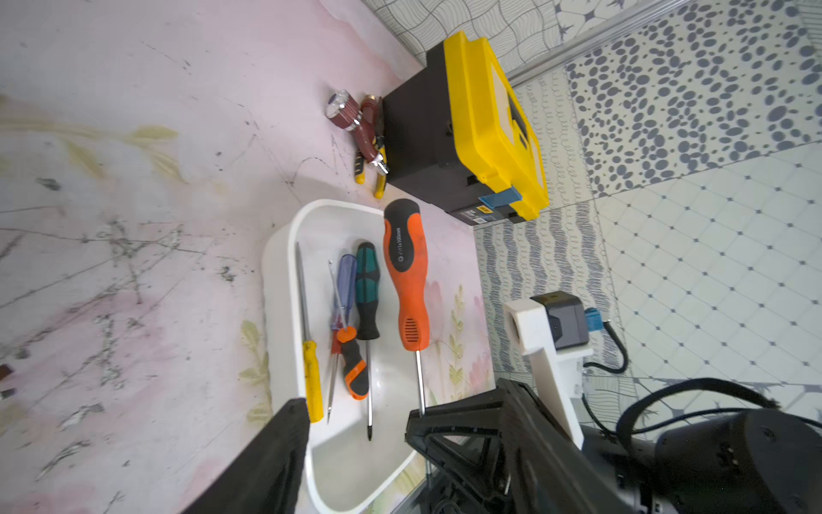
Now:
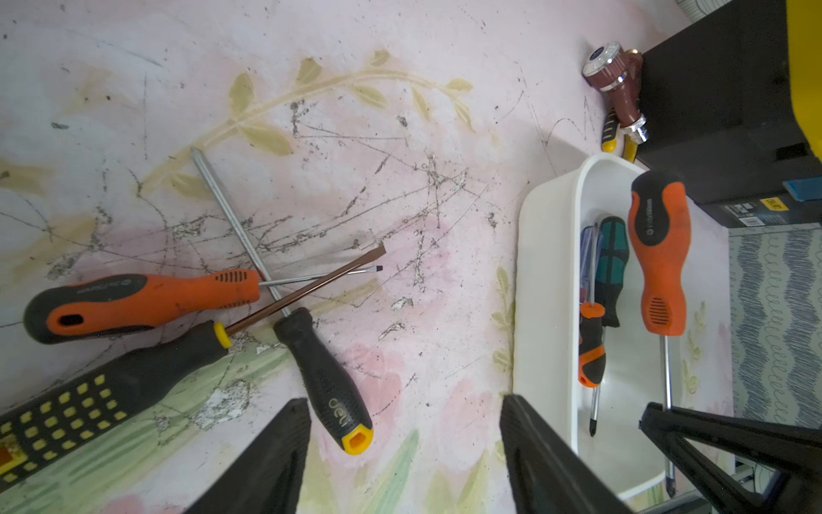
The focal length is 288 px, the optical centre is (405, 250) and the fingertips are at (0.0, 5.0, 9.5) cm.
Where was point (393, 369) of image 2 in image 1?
[73, 506]
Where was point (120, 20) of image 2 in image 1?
out of view
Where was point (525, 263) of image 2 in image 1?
[270, 312]
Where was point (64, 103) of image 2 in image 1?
out of view
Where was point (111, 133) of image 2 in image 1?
out of view
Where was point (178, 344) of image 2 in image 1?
out of view
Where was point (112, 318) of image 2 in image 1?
out of view
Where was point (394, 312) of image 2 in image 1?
[65, 431]
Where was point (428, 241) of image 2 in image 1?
[122, 324]
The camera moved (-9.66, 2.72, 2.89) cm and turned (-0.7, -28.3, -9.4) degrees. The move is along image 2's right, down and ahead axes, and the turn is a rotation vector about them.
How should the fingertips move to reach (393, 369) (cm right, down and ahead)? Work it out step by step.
Same point in image 1: (73, 506)
Lens distortion: small
With the camera's turn undone = (73, 506) rotated by (0.7, 28.3, 9.4) degrees = (275, 391)
Parallax in x = 275 - 393 = -118 px
Pixels from centre = 275 - 405 = -130 px
Depth = (focal length * move right - pixels from centre * move ahead) / parallax = (288 * (-9.66) - (-130) * 2.89) / (-118) = (-2782.08 - (-375.7)) / (-118) = -2406.38 / (-118) = 20.4 cm
Right of the camera ≈ -0.9 cm
Down from the camera ≈ 7.9 cm
From the fingertips = (right, down, depth) - fingertips = (-0.9, 7.9, 20.4) - (0.0, 5.0, 9.5) = (-0.9, 2.9, 10.9) cm
Between the fingers? no
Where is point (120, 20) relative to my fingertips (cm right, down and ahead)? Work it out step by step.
Same point in image 1: out of view, so can't triangulate
Estimated depth ≈ 14.8 cm
Right of the camera ≈ -14.7 cm
Down from the camera ≈ -11.1 cm
From the fingertips = (right, down, depth) - fingertips = (-14.7, -11.1, 14.8) - (0.0, 5.0, 9.5) = (-14.7, -16.1, 5.3) cm
Between the fingers? no
